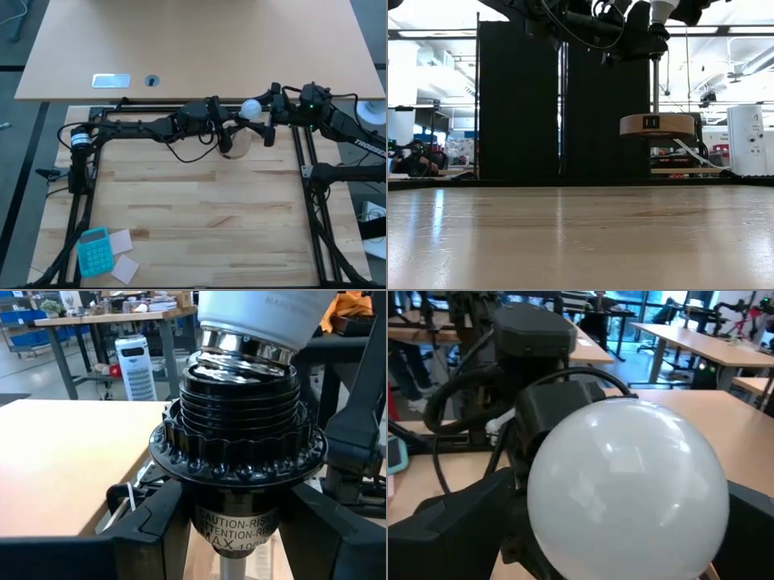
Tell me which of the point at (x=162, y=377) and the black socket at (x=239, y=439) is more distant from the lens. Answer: the point at (x=162, y=377)
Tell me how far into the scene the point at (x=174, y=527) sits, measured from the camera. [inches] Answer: approx. 3 inches
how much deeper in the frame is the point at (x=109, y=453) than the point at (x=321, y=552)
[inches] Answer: approx. 24 inches
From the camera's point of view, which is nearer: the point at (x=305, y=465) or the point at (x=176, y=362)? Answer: the point at (x=305, y=465)
